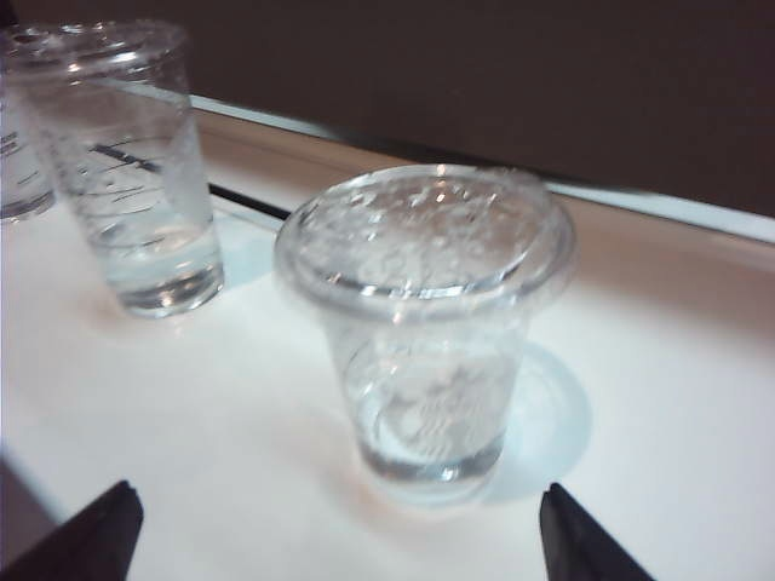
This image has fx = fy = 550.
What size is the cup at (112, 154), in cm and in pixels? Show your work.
True size ≈ 15.8 cm
Endpoints: (91, 25), (138, 313)
Apparent size = √((138 − 91)² + (313 − 25)²) = 292 px
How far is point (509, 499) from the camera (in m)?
0.21
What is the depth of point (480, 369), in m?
0.17
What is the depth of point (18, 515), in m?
0.21
